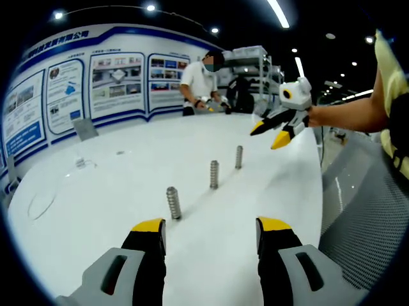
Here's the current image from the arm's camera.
Operator: Camera-to-surface at (256, 72) range? Use mm.
Robot: About 2384 mm
Operator: Camera-to-surface at (207, 208) range? Use mm.
Robot: About 216 mm
Operator: Camera-to-person at (199, 86) range? Use mm.
Robot: About 1261 mm
Operator: Camera-to-surface at (310, 157) range? Use mm.
Robot: About 409 mm
Operator: Camera-to-surface at (111, 186) range? Use mm.
Robot: About 253 mm
Operator: Camera-to-surface at (302, 197) range? Use mm.
Robot: About 221 mm
Operator: is the surface at (126, 78) nearer to camera compared to the surface at (175, 77)
Robot: Yes
Operator: Please estimate how far the person at (199, 86) lies from the surface at (310, 157). Use mm.
Robot: About 1220 mm
